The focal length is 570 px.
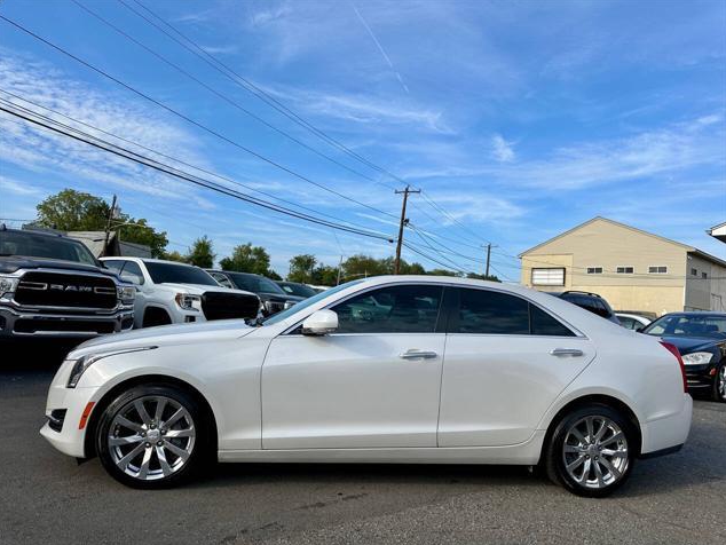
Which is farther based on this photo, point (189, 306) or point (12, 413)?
point (189, 306)

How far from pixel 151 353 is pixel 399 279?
1.87m

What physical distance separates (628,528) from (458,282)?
2009 millimetres

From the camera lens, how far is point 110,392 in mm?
3898

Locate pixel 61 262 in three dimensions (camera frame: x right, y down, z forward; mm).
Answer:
(-4384, -140, 8297)

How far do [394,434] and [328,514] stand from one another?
0.70 metres

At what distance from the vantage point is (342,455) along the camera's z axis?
3.99 metres

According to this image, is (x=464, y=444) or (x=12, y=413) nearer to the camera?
(x=464, y=444)

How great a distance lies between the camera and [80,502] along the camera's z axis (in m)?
3.69

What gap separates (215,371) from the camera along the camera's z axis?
3.92m

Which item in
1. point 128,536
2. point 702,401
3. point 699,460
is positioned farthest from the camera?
point 702,401

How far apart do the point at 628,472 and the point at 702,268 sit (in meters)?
57.4

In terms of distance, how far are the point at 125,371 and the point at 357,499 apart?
1.81 meters

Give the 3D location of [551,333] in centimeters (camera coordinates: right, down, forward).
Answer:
(144, 47, 435)

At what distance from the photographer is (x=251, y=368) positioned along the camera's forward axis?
395cm

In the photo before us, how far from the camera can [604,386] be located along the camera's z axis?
4.19 meters

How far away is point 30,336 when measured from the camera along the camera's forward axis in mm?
7595

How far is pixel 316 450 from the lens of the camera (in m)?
3.95

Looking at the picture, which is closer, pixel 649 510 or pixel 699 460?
pixel 649 510

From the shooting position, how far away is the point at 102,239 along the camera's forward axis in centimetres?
2705

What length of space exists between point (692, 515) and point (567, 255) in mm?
55867

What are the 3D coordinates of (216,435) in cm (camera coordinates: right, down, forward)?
(-101, 113, 395)

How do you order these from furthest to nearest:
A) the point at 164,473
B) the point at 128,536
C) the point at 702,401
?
1. the point at 702,401
2. the point at 164,473
3. the point at 128,536
